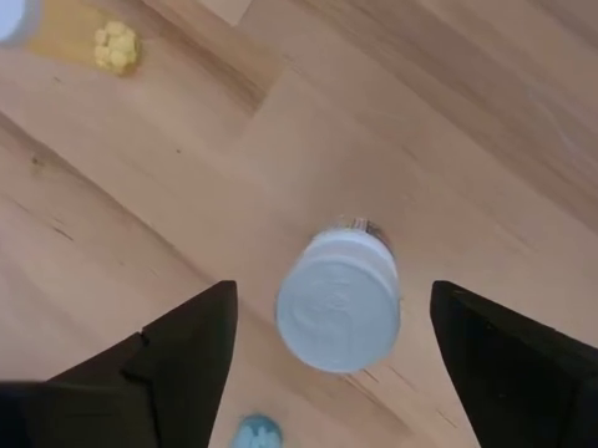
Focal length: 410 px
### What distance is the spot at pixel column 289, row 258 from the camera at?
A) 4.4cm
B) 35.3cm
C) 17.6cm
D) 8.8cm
C

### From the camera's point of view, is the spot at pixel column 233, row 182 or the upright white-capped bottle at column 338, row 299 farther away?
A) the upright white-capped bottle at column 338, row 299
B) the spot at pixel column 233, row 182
B

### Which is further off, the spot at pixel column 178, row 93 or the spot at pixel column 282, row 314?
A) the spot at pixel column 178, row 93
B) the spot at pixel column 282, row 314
A

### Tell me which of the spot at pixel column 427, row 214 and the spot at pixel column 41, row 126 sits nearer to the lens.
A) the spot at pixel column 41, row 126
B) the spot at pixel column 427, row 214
B

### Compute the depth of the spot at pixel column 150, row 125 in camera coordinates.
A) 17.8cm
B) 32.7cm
A

